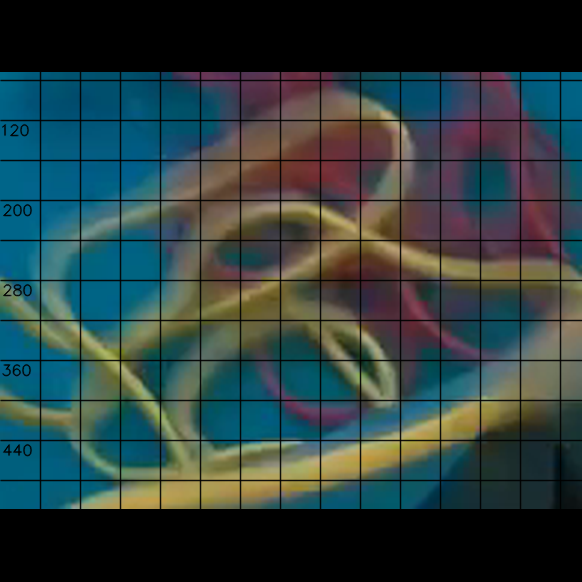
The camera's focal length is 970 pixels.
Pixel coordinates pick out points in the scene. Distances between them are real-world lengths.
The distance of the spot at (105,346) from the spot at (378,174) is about 6.4 centimeters.
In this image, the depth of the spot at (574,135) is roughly 20.0 centimeters.
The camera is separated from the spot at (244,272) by 19.5 centimeters.
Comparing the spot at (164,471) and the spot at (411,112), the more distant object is the spot at (411,112).
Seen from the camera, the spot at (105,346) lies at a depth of 19.1 centimeters.
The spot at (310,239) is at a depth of 19.5 centimeters.
